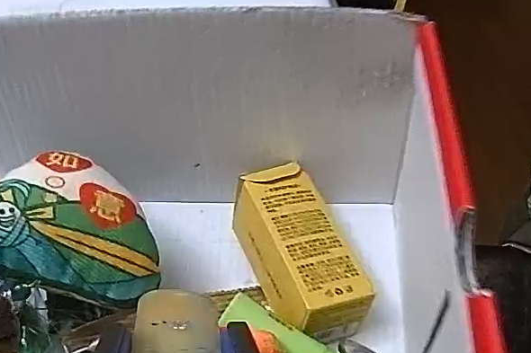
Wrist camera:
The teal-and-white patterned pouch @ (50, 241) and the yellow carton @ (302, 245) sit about 0.099 meters from each other.
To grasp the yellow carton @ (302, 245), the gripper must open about 0.042 meters.
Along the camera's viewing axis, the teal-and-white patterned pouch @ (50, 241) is 0.240 meters out.
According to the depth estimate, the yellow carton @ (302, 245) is 0.264 meters from the camera.
